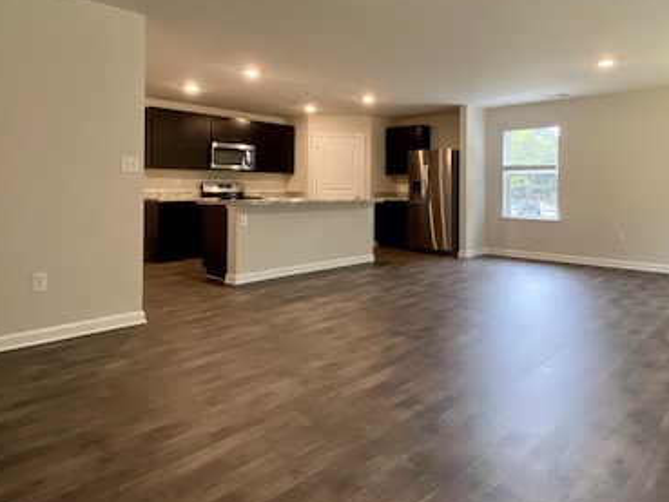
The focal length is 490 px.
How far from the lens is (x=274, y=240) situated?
5959 millimetres

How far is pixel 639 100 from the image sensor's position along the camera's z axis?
5863mm

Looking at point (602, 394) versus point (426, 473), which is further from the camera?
point (602, 394)

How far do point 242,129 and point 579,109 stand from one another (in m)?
5.38

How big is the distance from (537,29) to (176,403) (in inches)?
145

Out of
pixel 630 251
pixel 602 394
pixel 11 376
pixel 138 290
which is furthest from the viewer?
pixel 630 251

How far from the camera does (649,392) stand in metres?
2.57

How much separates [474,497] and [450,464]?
0.71 feet

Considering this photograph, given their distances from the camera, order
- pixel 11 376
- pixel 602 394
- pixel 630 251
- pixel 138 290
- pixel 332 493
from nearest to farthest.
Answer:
pixel 332 493 → pixel 602 394 → pixel 11 376 → pixel 138 290 → pixel 630 251

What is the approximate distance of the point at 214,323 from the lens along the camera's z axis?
416 centimetres

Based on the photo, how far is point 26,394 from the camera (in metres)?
2.91

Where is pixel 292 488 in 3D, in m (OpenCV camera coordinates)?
(-0.13, 0.83, 1.96)

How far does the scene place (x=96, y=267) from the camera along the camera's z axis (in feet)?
12.9

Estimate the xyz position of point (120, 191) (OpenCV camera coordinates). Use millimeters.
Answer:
(-1590, -490, 3950)

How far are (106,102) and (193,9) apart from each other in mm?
942

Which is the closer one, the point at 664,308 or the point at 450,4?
the point at 450,4

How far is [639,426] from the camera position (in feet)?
7.33

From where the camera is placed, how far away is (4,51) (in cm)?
336

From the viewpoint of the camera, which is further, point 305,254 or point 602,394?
point 305,254

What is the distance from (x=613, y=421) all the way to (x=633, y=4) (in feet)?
9.05

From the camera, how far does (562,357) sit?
3.12 meters

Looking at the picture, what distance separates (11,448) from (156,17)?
300 centimetres

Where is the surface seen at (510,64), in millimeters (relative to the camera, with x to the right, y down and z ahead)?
(1873, -1985, 4817)
